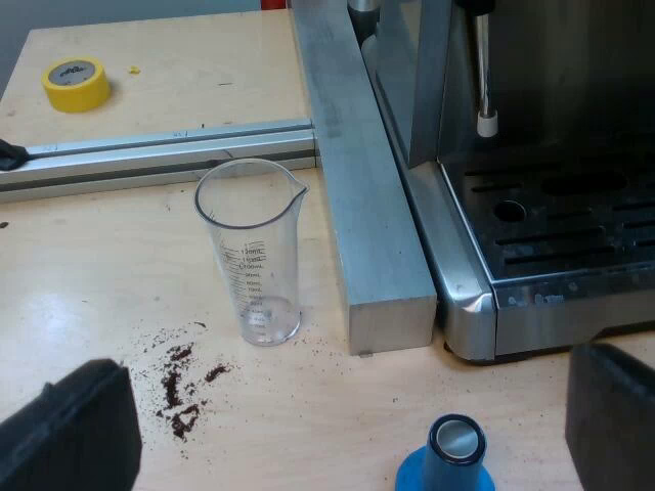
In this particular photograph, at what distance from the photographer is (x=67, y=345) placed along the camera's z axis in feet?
1.324

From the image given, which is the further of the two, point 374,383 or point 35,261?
point 35,261

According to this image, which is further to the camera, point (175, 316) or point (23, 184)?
point (23, 184)

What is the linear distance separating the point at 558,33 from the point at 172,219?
0.298 metres

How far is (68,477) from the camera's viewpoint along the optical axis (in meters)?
0.096

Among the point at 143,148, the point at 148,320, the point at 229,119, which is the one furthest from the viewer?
the point at 229,119

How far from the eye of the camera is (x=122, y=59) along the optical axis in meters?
0.638

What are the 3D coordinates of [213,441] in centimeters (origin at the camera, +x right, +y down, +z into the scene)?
(-7.0, 10.3, 35.4)

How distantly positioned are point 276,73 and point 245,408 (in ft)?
1.202

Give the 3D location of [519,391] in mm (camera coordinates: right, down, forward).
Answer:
(108, 77, 369)

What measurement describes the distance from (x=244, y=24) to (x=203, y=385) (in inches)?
17.73

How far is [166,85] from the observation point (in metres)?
0.605

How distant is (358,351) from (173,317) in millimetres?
127

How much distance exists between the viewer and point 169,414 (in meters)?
0.367

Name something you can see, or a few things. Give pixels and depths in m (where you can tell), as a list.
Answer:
- yellow tape roll (76, 84): 0.568 m
- blue tamper (450, 455): 0.270 m
- square aluminium bar (368, 205): 0.408 m
- thin steam wand (481, 72): 0.375 m
- clear plastic measuring glass (251, 256)

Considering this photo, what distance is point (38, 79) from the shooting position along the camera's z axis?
2.032 ft

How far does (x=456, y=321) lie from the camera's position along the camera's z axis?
354mm

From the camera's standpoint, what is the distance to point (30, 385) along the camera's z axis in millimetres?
384
